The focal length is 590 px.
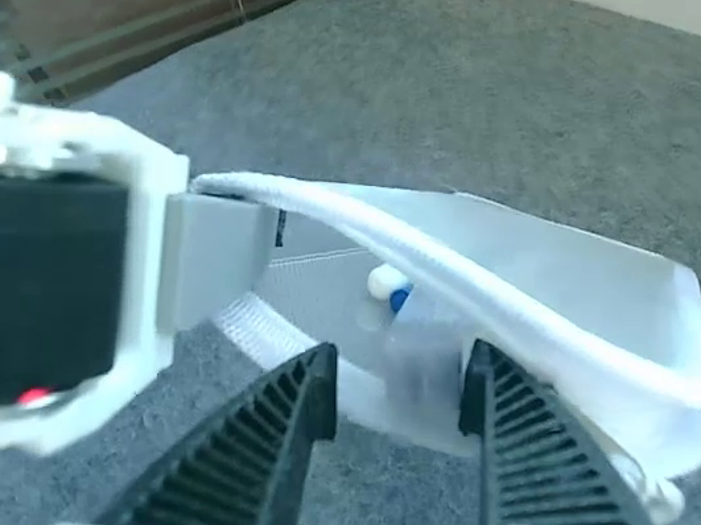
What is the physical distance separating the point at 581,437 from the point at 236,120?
0.426m

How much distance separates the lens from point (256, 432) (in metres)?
0.104

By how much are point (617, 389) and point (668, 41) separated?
0.427m

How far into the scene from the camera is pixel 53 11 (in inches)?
24.42

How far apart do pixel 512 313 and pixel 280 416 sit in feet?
0.163

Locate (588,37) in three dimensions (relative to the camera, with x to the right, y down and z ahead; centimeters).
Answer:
(19.2, -18.2, 46.9)

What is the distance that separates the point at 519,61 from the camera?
18.25 inches

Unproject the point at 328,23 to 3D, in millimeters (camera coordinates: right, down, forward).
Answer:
(-22, -231, 572)

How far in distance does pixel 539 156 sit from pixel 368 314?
6.36 inches

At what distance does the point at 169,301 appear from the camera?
120mm

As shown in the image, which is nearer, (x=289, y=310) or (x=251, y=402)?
(x=251, y=402)

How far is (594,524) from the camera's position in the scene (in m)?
0.079

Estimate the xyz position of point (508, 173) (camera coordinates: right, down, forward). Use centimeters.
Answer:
(10.0, -5.7, 37.1)

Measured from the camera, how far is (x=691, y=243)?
30.5 centimetres

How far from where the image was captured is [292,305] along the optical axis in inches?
12.89

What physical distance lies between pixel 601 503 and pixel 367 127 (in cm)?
38.1

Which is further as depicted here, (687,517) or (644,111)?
(644,111)

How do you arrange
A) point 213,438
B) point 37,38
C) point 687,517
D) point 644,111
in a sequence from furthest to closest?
1. point 37,38
2. point 644,111
3. point 687,517
4. point 213,438

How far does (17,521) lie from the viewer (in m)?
0.267

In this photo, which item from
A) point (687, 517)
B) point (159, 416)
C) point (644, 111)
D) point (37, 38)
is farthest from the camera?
point (37, 38)

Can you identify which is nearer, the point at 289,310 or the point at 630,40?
the point at 289,310

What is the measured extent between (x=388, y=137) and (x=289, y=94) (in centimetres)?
11.5

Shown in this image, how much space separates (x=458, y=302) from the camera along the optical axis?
0.412ft
